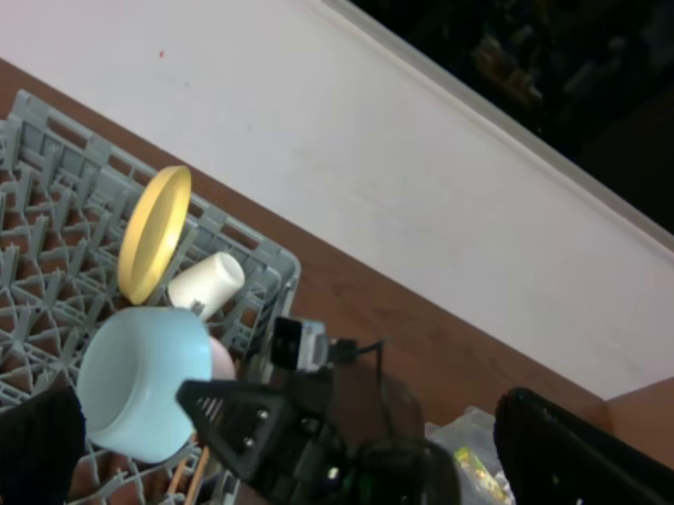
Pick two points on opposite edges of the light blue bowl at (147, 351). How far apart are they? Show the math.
Physical span ≈ 10.4 cm
Opposite edges: (118, 451), (167, 308)
Span in the image = √((167 - 118)² + (451 - 308)²) = 151 px
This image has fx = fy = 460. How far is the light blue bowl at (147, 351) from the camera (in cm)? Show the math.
Distance = focal length · physical span / span in the image = 460 · 10.4 / 151 = 31.7 cm
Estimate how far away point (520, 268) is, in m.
0.887
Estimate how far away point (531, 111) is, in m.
0.856
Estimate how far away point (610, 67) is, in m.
0.827
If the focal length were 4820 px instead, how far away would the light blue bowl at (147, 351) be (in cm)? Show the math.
Distance = focal length · physical span / span in the image = 4820 · 10.4 / 151 = 332.0 cm
